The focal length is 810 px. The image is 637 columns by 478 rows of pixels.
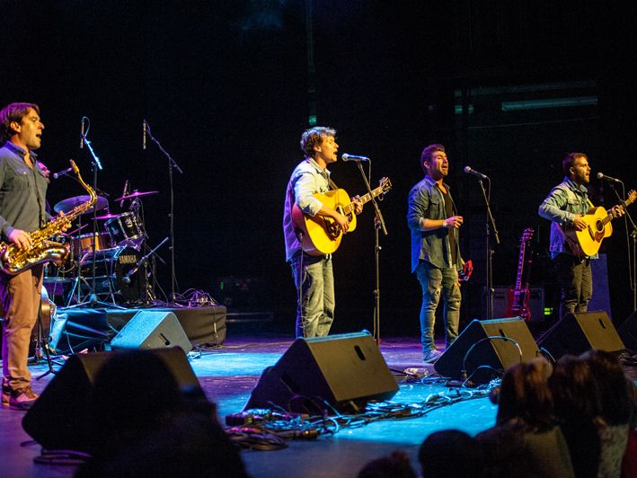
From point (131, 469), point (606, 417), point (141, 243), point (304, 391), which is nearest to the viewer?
point (131, 469)

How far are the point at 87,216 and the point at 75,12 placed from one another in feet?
9.71

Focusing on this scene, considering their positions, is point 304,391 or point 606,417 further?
point 304,391

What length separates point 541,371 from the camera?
9.13ft

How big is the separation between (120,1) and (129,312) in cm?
552

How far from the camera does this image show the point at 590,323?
713 cm

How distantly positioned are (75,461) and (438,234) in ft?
15.6

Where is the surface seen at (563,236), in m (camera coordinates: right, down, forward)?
(2.57, -0.02, 8.47)

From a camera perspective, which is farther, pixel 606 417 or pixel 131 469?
pixel 606 417

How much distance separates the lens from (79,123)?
1162 centimetres

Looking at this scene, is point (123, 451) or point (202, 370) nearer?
point (123, 451)

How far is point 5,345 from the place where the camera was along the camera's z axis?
17.1 ft

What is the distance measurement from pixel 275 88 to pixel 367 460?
915cm

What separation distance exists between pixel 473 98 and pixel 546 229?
241 cm

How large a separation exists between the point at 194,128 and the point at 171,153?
53cm

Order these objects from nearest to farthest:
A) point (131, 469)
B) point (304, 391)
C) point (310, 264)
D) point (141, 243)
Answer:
1. point (131, 469)
2. point (304, 391)
3. point (310, 264)
4. point (141, 243)

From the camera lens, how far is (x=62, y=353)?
900 cm

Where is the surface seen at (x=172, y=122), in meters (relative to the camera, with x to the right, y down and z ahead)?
(-2.24, -1.79, 12.37)

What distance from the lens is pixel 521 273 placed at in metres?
11.1

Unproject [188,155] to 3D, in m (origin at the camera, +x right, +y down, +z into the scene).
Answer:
(-2.02, -1.29, 12.45)

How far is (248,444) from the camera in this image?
4.07m

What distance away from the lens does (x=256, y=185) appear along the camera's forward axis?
41.0ft

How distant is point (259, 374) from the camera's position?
7.21 m
